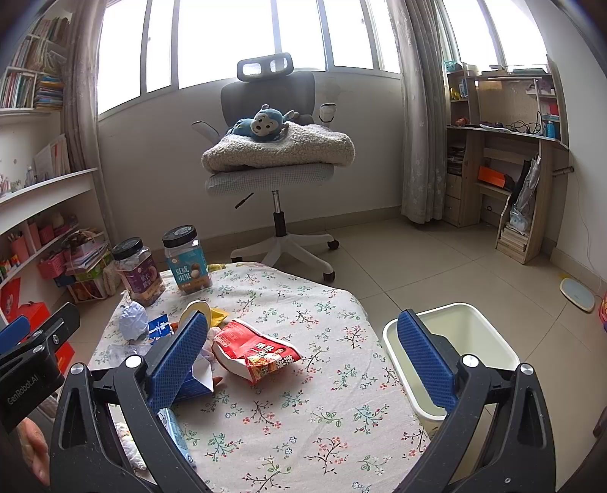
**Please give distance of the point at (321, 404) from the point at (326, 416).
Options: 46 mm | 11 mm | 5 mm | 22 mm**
22 mm

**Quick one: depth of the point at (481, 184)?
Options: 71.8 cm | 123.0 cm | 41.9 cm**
123.0 cm

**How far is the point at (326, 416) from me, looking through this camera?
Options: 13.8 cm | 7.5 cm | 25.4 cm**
25.4 cm

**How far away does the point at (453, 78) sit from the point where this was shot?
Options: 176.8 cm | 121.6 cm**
121.6 cm

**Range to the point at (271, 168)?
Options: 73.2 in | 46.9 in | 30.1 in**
30.1 in

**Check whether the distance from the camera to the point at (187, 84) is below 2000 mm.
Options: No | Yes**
Yes

